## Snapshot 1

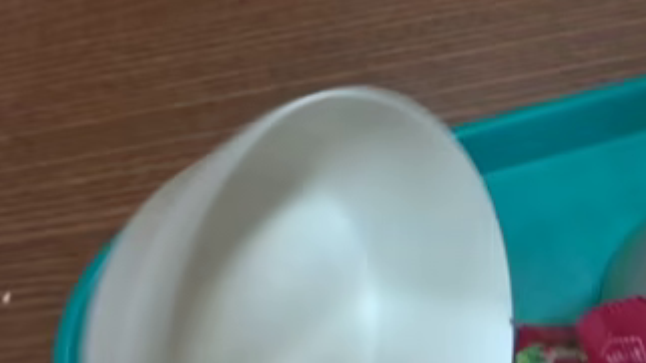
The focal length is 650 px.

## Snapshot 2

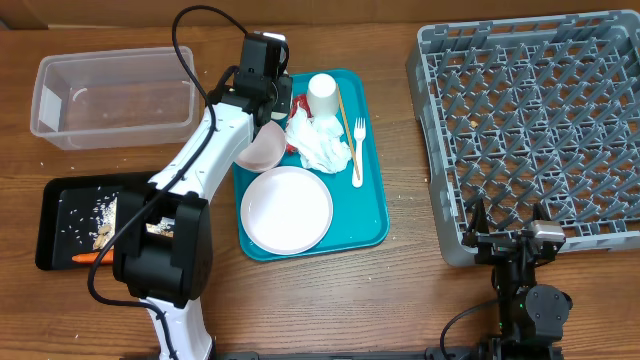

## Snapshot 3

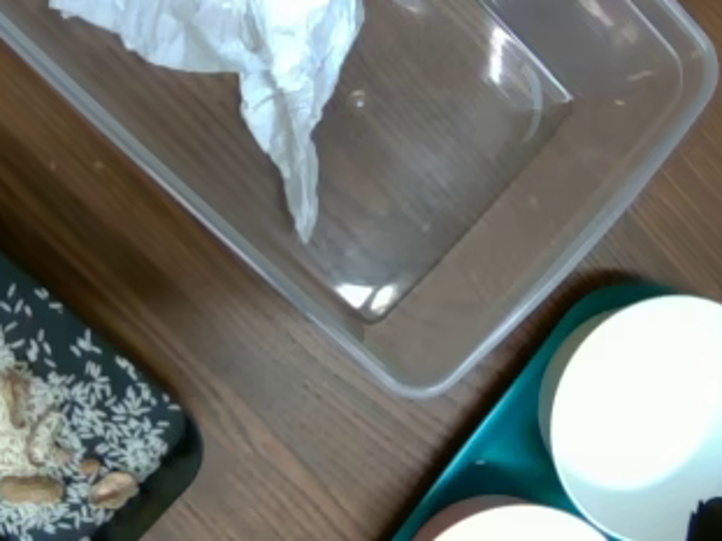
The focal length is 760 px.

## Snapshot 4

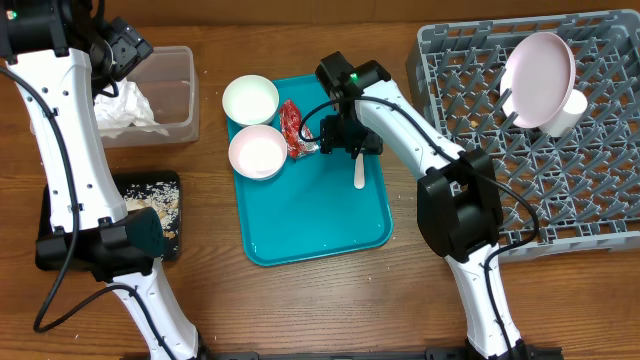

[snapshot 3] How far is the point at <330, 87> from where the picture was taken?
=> The point at <330, 87> sits about 14.1 inches away.
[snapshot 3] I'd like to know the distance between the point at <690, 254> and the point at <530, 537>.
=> 6.8 inches
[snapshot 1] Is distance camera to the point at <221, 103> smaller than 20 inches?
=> yes
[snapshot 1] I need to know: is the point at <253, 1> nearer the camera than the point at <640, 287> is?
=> no
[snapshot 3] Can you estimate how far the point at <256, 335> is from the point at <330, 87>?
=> Approximately 5.0 inches.
